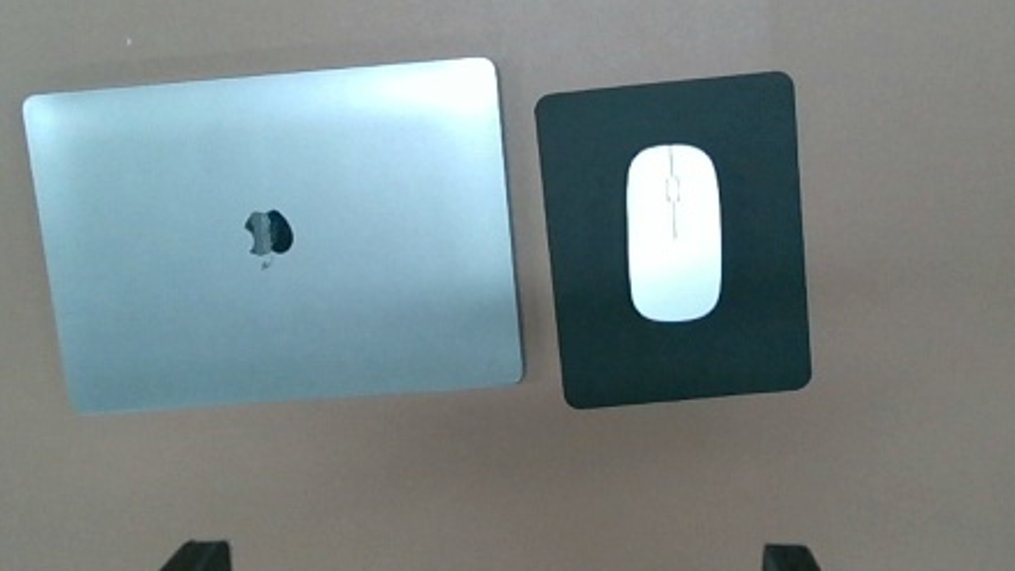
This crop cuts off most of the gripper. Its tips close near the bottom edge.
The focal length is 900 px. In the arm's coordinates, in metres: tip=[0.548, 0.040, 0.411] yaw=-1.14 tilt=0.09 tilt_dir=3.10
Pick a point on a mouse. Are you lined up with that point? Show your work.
Mouse: pixel (669, 232)
Going straight down, the gripper lands at: (564, 218)
Error right in the picture ~ 0.066 m
Error up in the picture ~ -0.009 m
Picture right, in the arm's axes = (cos(yaw), sin(yaw)) = (cos(-1.14), sin(-1.14)) = (0.418, -0.909)
Picture up, in the arm's axes = (-sin(yaw), cos(yaw)) = (0.909, 0.418)
Move = error right * picture right + error up * picture up = 0.066 * (0.418, -0.909) + (-0.009) * (0.909, 0.418) = (0.019, -0.064) m
Target = tip + move = (0.548, 0.040) + (0.019, -0.064) = (0.567, -0.024) m
Length of the move = sqrt(0.019**2 + (-0.064)**2) = 0.067 m
Lined up (within 0.02 m)? 0.067 >= 0.02, so no
